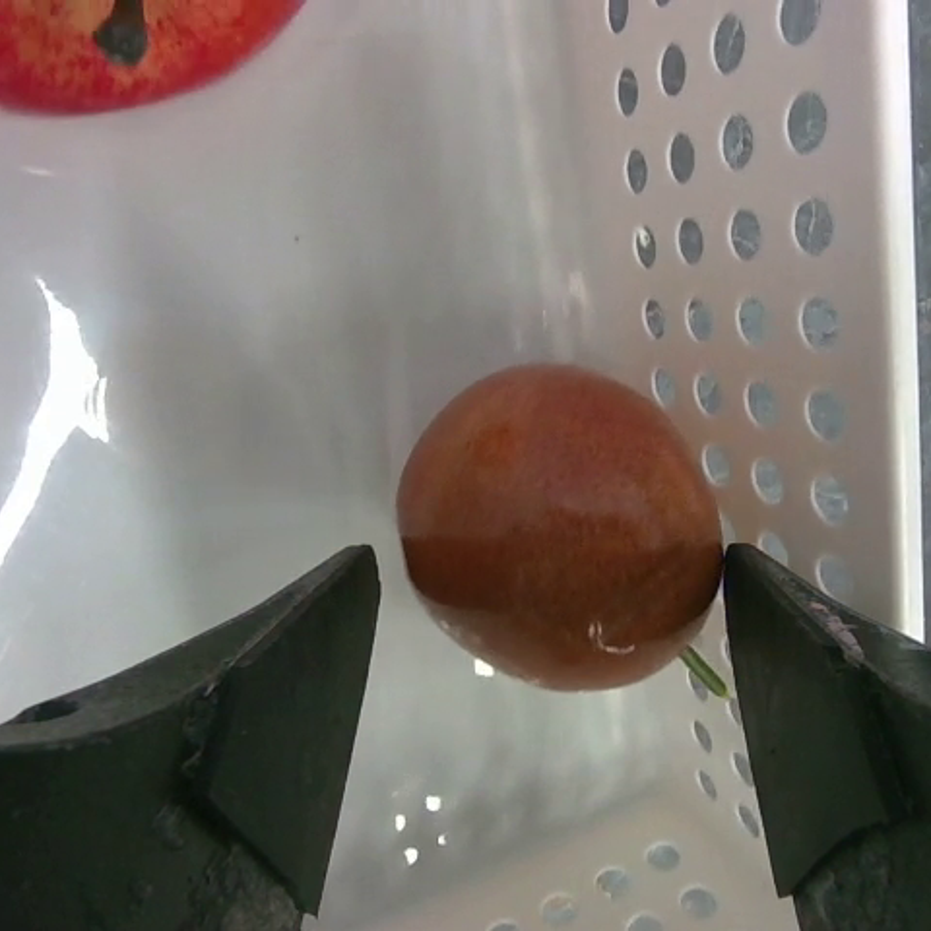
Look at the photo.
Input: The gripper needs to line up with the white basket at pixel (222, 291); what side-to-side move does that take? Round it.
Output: left by 6 centimeters
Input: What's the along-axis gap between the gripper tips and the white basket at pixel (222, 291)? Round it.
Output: 4 centimeters
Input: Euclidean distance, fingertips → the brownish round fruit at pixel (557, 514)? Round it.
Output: 3 centimeters
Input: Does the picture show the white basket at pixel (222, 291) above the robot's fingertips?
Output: yes
